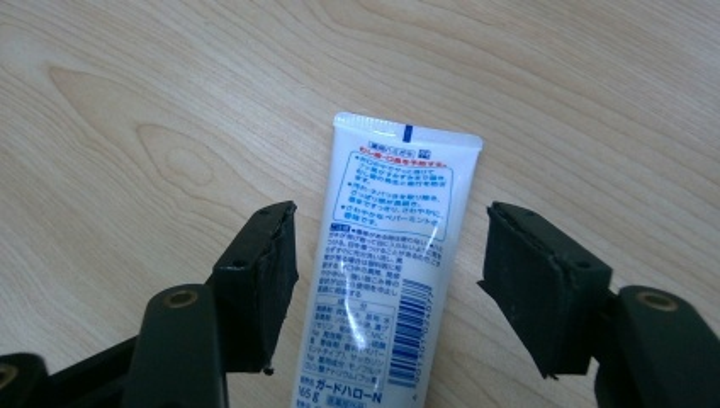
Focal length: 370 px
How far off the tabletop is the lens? about 15.0 cm
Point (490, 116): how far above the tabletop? about 0.0 cm
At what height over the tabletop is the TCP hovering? about 3.8 cm
